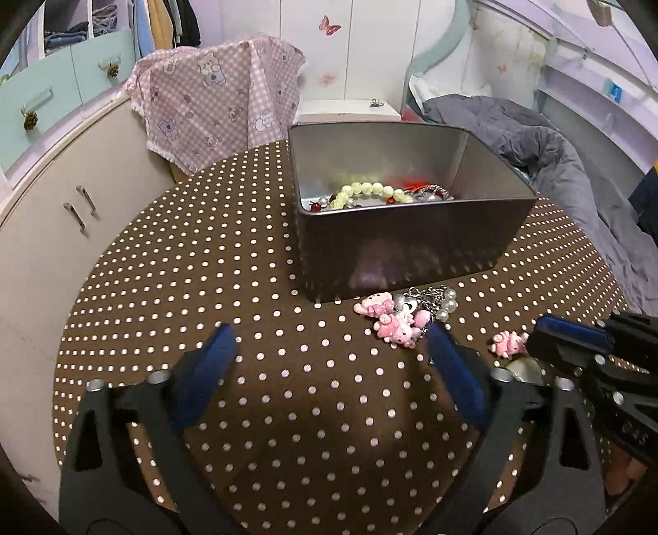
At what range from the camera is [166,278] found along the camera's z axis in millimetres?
152

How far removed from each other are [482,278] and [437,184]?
0.317ft

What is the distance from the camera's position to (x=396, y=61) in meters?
1.187

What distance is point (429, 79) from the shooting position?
1242 millimetres

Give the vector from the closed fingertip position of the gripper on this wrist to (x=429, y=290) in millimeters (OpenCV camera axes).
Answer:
(63, -12, 20)

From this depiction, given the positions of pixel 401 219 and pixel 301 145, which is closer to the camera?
pixel 401 219

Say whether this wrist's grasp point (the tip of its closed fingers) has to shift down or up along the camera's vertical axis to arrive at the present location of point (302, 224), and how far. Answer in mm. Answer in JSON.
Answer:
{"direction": "up", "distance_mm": 47}

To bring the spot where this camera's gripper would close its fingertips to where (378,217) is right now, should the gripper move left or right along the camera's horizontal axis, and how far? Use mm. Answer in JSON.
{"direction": "right", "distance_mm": 20}

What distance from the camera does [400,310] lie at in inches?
5.44

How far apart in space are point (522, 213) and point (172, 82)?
1.005 meters

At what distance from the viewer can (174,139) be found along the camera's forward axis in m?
0.770

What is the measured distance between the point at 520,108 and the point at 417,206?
1.686m

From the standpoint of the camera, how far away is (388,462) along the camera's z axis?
8.8 cm

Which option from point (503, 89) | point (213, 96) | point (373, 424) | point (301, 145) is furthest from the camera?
point (503, 89)

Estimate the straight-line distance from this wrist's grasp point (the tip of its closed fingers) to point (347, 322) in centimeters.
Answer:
1.4

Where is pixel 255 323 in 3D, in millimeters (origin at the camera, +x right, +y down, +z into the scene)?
(-43, 39, 136)

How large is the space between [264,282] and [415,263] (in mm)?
91

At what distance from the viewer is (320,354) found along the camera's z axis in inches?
4.98

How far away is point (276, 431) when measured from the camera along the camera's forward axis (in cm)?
9.8

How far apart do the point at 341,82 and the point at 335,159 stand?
1.489m

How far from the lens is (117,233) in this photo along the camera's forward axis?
1.964ft

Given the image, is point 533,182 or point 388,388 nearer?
point 388,388

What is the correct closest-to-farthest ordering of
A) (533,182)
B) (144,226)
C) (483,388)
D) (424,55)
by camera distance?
1. (483,388)
2. (144,226)
3. (533,182)
4. (424,55)

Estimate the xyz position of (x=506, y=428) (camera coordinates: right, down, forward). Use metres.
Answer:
(0.047, 0.046, 0.043)

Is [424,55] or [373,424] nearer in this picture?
[373,424]

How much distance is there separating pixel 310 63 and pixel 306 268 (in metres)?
1.556

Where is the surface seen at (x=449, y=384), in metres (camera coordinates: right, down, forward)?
(0.047, 0.051, 0.082)
